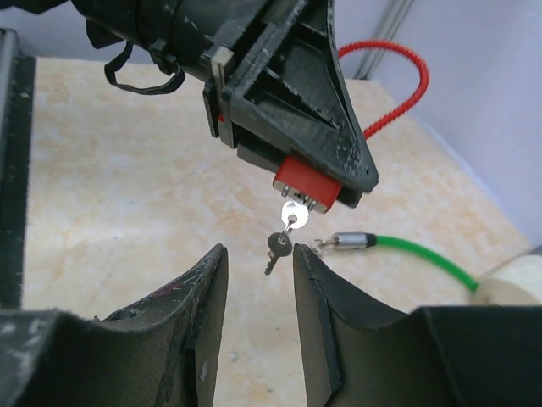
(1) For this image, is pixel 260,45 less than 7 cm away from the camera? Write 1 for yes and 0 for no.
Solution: 0
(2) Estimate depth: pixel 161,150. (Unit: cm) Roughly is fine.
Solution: Approx. 45 cm
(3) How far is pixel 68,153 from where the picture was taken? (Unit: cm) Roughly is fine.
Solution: Approx. 40 cm
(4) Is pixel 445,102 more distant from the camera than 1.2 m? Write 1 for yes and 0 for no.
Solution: 0
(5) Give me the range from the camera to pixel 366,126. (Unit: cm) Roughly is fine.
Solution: Approx. 65 cm
